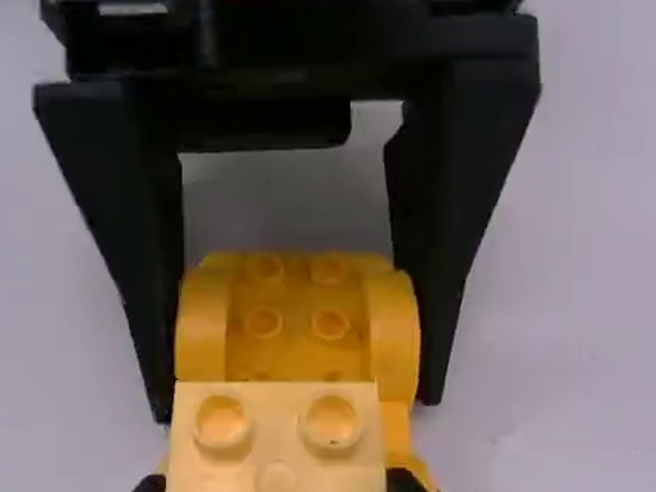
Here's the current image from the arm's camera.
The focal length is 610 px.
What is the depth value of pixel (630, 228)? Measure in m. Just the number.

0.20

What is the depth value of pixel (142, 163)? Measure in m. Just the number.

0.12

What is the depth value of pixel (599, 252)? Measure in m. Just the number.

0.19

